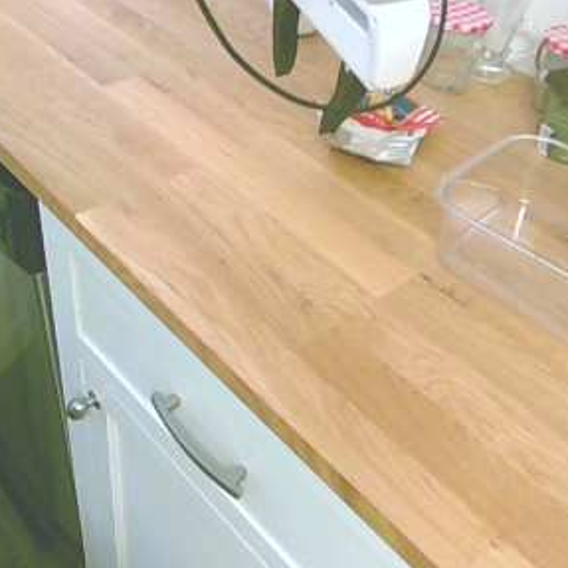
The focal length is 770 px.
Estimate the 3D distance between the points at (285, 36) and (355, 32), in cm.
12.8
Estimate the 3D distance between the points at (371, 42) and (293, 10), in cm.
13.3
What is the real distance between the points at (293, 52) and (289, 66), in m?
0.017
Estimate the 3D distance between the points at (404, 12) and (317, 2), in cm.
9.5
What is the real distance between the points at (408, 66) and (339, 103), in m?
0.086
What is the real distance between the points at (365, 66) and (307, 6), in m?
0.086
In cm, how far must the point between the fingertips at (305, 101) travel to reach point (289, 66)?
4.1
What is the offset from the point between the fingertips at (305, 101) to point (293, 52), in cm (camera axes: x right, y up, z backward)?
-1.1, 4.7, -0.1
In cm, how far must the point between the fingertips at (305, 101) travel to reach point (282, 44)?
5.8
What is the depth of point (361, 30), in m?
0.586
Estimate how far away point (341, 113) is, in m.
0.677
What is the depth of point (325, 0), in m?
0.615
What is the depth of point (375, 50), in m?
0.571
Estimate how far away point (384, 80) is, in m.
0.588
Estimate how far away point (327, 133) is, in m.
0.697
